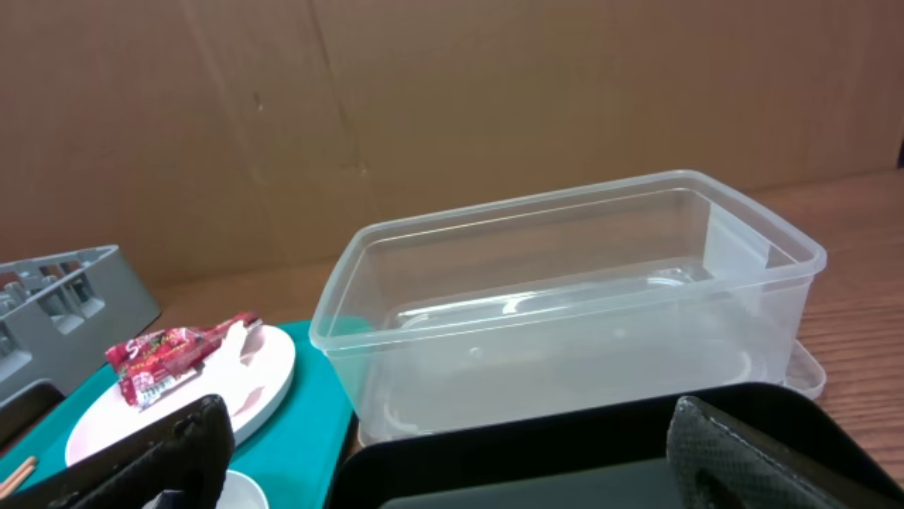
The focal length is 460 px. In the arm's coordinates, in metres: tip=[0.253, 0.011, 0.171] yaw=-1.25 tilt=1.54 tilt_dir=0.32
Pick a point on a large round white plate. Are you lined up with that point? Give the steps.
Large round white plate: at (110, 419)
Going straight down, the gripper lands: below the picture
Error right in the picture ≈ -0.342 m
Error up in the picture ≈ 0.224 m
Picture right, in the arm's axes = (cos(yaw), sin(yaw)) = (cos(-1.25), sin(-1.25)) = (0.315, -0.949)
Picture up, in the arm's axes = (-sin(yaw), cos(yaw)) = (0.949, 0.315)
Move = error right × picture right + error up × picture up = -0.342 × (0.315, -0.949) + 0.224 × (0.949, 0.315) = (0.105, 0.395) m
Goal = tip + move = (0.253, 0.011) + (0.105, 0.395) = (0.358, 0.406) m
Length of the move = √(0.105² + 0.395²) = 0.409 m
Lined up (within 0.02 m)? 0.409 ≥ 0.02, so no
